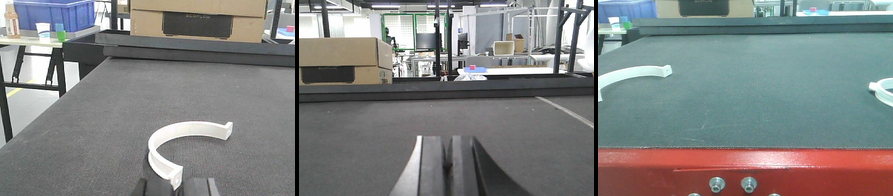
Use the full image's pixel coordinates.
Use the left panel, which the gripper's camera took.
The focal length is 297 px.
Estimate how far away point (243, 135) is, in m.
0.514
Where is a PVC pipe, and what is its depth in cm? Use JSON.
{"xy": [187, 126], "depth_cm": 50.1}
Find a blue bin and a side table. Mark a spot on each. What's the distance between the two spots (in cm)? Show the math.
Blue bin: at (52, 13), depth: about 160.4 cm
Side table: at (22, 42), depth: about 151.1 cm
Difference across the image: about 20.7 cm
Depth difference = 160.4 - 151.1 = 9.3 cm
Distance = sqrt(difference across the image^2 + depth difference^2) = sqrt(20.7^2 + 9.3^2) = 22.7 cm
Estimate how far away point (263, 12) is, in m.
1.023
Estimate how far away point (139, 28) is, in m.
1.048
